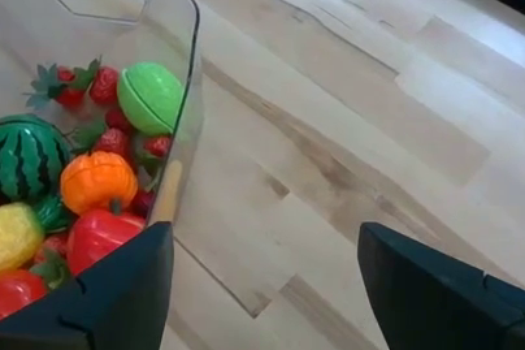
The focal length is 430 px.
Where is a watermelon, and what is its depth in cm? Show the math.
Location: (24, 154)
Edge pixels: (3, 192), (39, 119)
Span in pixels = sqrt((39 - 3)^2 + (192 - 119)^2) = 81 px
Real span: about 5.7 cm
Depth = focal length * real span / span in pixels = 430 * 5.7 / 81 = 30.3 cm
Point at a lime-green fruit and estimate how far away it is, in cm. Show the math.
Location: (151, 90)
Edge pixels: (118, 98), (181, 98)
Span in pixels = 181 - 118 = 63 px
Real span: about 4.7 cm
Depth = focal length * real span / span in pixels = 430 * 4.7 / 63 = 32.1 cm
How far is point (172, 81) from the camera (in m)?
0.327
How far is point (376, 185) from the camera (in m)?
0.323
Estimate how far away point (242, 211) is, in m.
0.322
